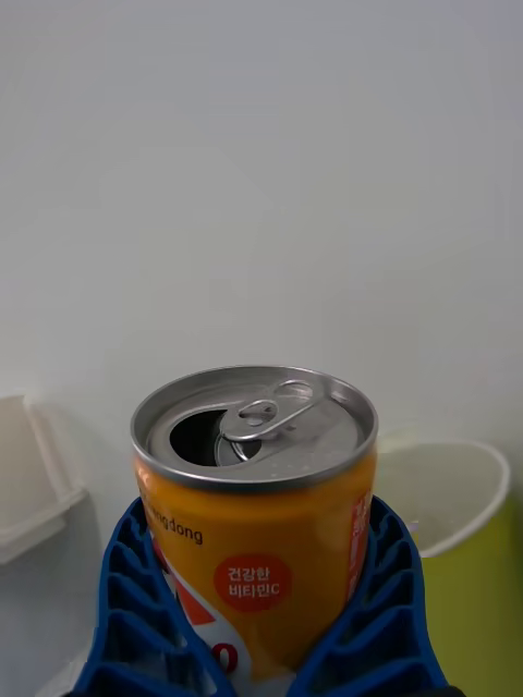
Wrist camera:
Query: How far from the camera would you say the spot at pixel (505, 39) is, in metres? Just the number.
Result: 0.304
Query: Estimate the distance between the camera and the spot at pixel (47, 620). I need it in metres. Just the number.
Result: 1.123
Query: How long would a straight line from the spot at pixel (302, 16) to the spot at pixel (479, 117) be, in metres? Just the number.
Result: 0.185
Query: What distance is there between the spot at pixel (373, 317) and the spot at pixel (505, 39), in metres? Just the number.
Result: 0.232
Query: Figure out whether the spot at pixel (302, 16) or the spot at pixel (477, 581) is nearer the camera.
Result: spot at pixel (477, 581)
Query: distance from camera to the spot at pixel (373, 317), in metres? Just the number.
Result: 0.420
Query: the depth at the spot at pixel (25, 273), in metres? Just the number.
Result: 0.763
